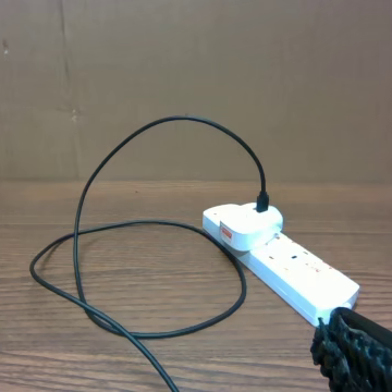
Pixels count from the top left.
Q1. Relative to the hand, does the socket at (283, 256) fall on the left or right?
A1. From what I can see, right.

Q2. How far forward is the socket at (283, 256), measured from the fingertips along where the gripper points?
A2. Looks like 24.4 centimeters.

